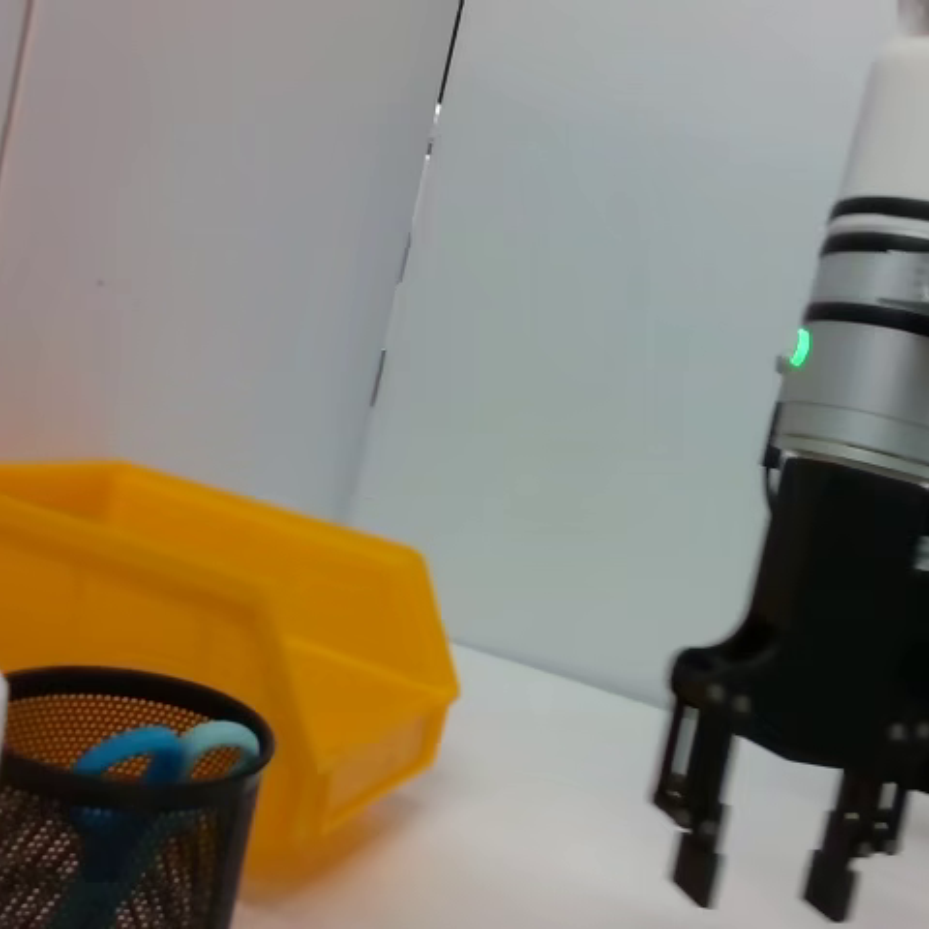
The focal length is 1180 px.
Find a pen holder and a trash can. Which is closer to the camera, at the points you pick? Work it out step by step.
Pen holder: pixel (99, 811), depth ≈ 28.9 cm
Trash can: pixel (177, 602), depth ≈ 45.7 cm
Comparison: 28.9 < 45.7
Closer: pen holder
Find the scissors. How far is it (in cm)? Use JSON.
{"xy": [155, 761], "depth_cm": 30.0}
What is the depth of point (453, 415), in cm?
88.5
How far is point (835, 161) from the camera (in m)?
0.80
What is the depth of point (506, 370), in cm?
87.2
